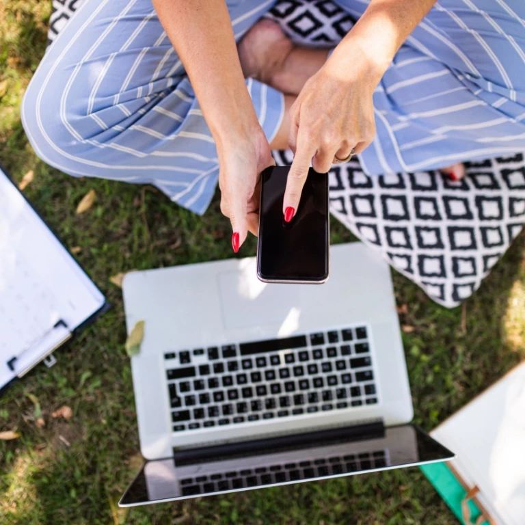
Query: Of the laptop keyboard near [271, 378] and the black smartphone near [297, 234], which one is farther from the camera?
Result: laptop keyboard
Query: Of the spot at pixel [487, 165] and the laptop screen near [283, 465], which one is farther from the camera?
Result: spot at pixel [487, 165]
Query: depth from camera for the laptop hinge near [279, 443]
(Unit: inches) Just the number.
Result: 36.9
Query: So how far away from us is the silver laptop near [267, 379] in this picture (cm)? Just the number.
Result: 95.2
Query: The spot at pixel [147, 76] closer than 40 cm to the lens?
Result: no
